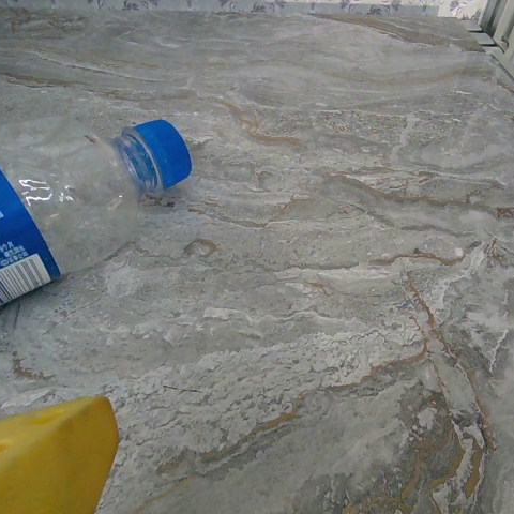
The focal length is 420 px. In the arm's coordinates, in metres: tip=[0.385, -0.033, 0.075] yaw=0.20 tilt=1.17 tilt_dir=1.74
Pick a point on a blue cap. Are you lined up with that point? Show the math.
Blue cap: at (164, 141)
Where the gripper would land if lowered straight down: (309, 481)
Offset right in the image ~ -0.066 m
Offset up in the image ~ 0.125 m
Image right, in the arm's axes = (cos(yaw), sin(yaw)) = (cos(0.20), sin(0.20)) = (0.980, 0.199)
Image up, in the arm's axes = (-sin(yaw), cos(yaw)) = (-0.199, 0.980)
Move = offset right * image right + offset up * image up = -0.066 * (0.980, 0.199) + 0.125 * (-0.199, 0.980) = (-0.090, 0.109) m
New position = tip + move = (0.385, -0.033) + (-0.090, 0.109) = (0.295, 0.076) m
Distance to move = sqrt((-0.090)**2 + 0.109**2) = 0.141 m
Lined up (within 0.02 m)? 0.141 >= 0.02, so no
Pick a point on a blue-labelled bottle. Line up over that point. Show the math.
Blue-labelled bottle: at (60, 187)
Where the gripper would land if lowered straight down: (309, 481)
Offset right in the image ~ -0.094 m
Offset up in the image ~ 0.085 m
Image right, in the arm's axes = (cos(yaw), sin(yaw)) = (cos(0.20), sin(0.20)) = (0.980, 0.199)
Image up, in the arm's axes = (-sin(yaw), cos(yaw)) = (-0.199, 0.980)
Move = offset right * image right + offset up * image up = -0.094 * (0.980, 0.199) + 0.085 * (-0.199, 0.980) = (-0.109, 0.065) m
New position = tip + move = (0.385, -0.033) + (-0.109, 0.065) = (0.276, 0.032) m
Distance to move = sqrt((-0.109)**2 + 0.065**2) = 0.127 m
Lined up before the move (within 0.02 m)? 0.127 >= 0.02, so no
